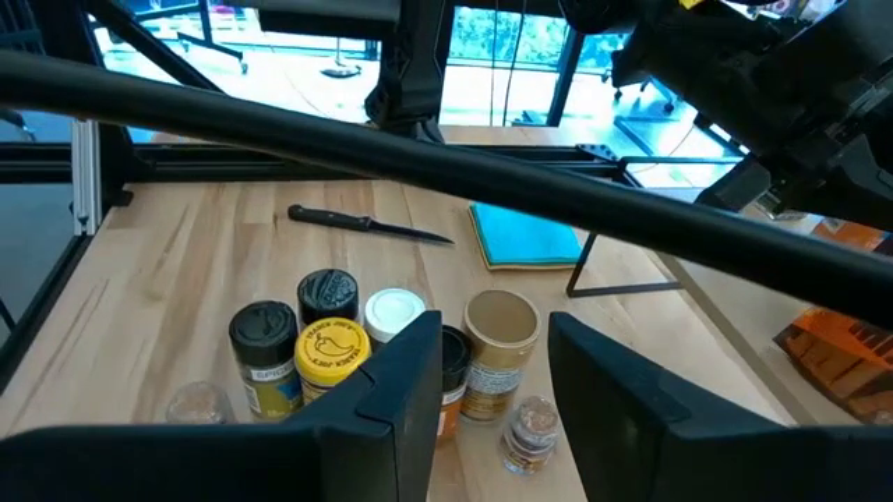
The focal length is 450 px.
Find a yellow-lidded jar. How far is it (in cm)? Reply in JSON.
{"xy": [332, 349], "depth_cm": 29.6}
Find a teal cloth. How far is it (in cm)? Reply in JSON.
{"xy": [525, 241], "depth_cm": 57.1}
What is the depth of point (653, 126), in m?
3.259
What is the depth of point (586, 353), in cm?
8.1
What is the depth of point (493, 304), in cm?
34.6
